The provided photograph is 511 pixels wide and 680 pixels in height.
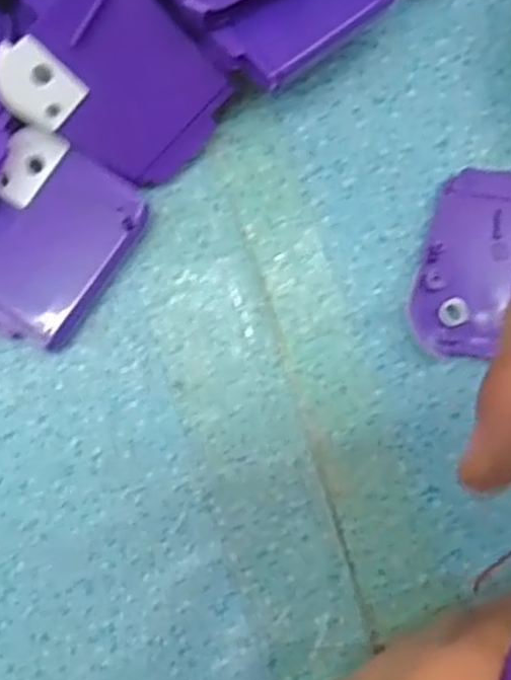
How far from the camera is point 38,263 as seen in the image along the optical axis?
0.23 m

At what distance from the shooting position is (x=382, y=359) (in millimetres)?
247

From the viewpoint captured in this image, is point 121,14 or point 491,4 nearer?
point 121,14

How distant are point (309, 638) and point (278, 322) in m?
0.09

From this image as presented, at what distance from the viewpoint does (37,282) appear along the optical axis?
0.767 feet

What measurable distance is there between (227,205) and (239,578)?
11.5cm

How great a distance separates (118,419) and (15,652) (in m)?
0.07

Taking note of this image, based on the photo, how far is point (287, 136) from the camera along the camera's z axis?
0.823 ft

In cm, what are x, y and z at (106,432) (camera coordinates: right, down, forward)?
(-4.7, 2.8, 24.3)

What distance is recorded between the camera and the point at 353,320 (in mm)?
248

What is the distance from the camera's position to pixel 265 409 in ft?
0.80

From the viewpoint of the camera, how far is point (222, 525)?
0.24 metres

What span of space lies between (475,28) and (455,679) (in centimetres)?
20.2

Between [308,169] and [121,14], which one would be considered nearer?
[121,14]

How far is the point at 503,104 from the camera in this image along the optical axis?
0.831 feet

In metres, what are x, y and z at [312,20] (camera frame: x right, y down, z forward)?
(0.017, -0.096, 0.223)

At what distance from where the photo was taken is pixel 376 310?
24.8 cm

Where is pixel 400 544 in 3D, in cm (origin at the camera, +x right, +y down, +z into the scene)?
(4.3, 6.1, 24.3)

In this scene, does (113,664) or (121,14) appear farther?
(113,664)

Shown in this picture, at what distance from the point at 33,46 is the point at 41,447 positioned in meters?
0.12

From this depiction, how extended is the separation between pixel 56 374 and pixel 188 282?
0.167 feet
